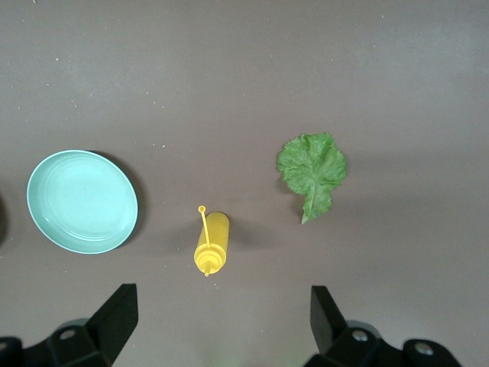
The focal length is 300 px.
- gripper centering move for the lettuce @ [312, 167]: Right: 13.3 centimeters and up: 4.7 centimeters.
- camera-to-lettuce @ [312, 167] distance: 53.5 centimeters.
